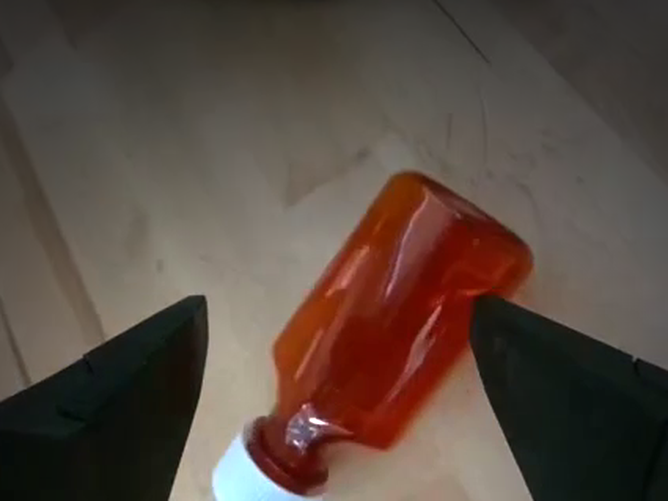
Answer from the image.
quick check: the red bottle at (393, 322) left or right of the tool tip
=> right
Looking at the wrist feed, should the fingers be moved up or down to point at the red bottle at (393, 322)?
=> down
